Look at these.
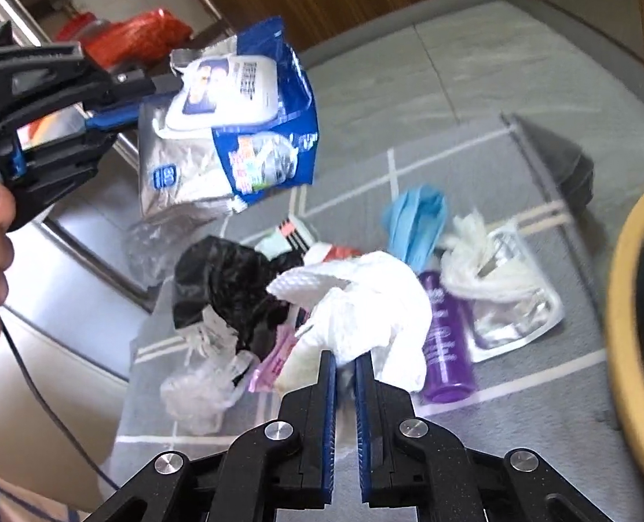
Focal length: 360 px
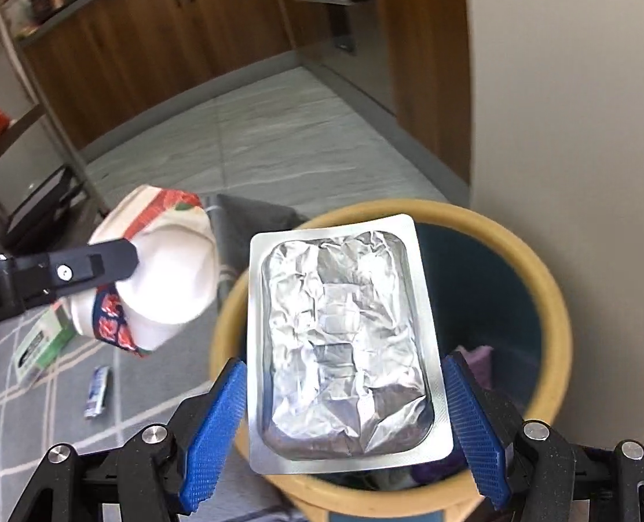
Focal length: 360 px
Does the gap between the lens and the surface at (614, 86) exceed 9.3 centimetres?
Yes
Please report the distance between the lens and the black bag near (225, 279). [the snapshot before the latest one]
27.1 centimetres
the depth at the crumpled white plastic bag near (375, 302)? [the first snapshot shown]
12.4 centimetres
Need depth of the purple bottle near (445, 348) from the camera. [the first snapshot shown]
19.7 centimetres
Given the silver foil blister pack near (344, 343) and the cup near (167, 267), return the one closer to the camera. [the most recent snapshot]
The silver foil blister pack
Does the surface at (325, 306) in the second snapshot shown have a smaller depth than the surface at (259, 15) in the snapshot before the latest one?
Yes
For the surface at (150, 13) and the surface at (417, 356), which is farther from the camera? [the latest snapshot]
The surface at (150, 13)
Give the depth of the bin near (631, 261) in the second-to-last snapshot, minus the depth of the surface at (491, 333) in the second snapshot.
-16.3 centimetres
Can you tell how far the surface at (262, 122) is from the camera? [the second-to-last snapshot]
17.0 centimetres
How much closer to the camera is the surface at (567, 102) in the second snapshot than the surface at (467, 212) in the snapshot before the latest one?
11.1 centimetres
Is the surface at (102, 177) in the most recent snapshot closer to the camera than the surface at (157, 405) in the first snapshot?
No
